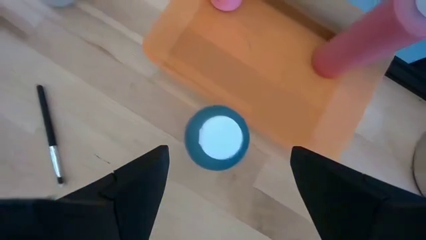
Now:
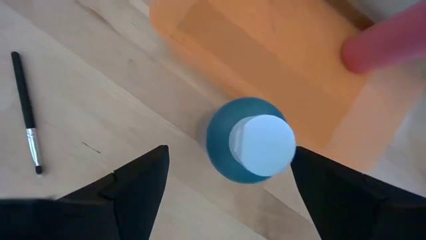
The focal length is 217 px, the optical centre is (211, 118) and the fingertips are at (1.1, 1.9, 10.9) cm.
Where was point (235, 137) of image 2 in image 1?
[198, 133]
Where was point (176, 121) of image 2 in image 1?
[171, 132]
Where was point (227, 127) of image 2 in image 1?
[198, 127]
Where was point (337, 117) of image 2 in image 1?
[315, 118]
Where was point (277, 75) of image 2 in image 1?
[257, 87]
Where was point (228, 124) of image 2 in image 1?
[199, 126]
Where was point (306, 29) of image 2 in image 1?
[279, 45]
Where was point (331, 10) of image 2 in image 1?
[298, 27]
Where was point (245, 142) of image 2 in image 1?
[205, 135]
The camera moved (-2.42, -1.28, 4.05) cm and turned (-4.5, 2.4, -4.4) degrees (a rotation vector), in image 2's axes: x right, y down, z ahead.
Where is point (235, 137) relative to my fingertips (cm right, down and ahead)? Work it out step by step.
Same point in image 1: (198, 133)
Lens distortion: small
With the camera's turn undone = (198, 133) rotated by (4.5, -2.4, 4.4) degrees = (188, 115)
Disparity in x = 188 − 235 = -47 px
Pixels from centre = 188 − 211 = -23 px
Depth = (focal length × move right − pixels from centre × move ahead) ÷ disparity = (217 × (-2.42) − (-23) × 4.05) ÷ (-47) = (-525.14 − (-93.15)) ÷ (-47) = -431.99 ÷ (-47) = 9.2 cm
Right of the camera = (x − centre x) × depth ÷ focal length = (235 − 211) × 9.2 ÷ 217 = 1.0 cm
Down from the camera = (y − centre y) × depth ÷ focal length = (137 − 118) × 9.2 ÷ 217 = 0.8 cm
From the fingertips = (right, down, depth) − fingertips = (1.0, 0.8, 9.2) − (1.1, 1.9, 10.9) = (-0.1, -1.1, -1.7) cm
If I closed now, would that point be between the fingertips? maybe
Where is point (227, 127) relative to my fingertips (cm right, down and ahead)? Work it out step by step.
Same point in image 1: (198, 127)
Lens distortion: small
With the camera's turn undone = (198, 127) rotated by (4.5, -2.4, 4.4) degrees = (189, 109)
Disparity in x = 189 − 227 = -38 px
Pixels from centre = 189 − 211 = -22 px
Depth = (focal length × move right − pixels from centre × move ahead) ÷ disparity = (217 × (-2.42) − (-22) × 4.05) ÷ (-38) = (-525.14 − (-89.1)) ÷ (-38) = -436.04 ÷ (-38) = 11.5 cm
Right of the camera = (x − centre x) × depth ÷ focal length = (227 − 211) × 11.5 ÷ 217 = 0.8 cm
Down from the camera = (y − centre y) × depth ÷ focal length = (127 − 118) × 11.5 ÷ 217 = 0.5 cm
From the fingertips = (right, down, depth) − fingertips = (0.8, 0.5, 11.5) − (1.1, 1.9, 10.9) = (-0.3, -1.4, 0.6) cm
If I closed now, would that point be between the fingertips? maybe
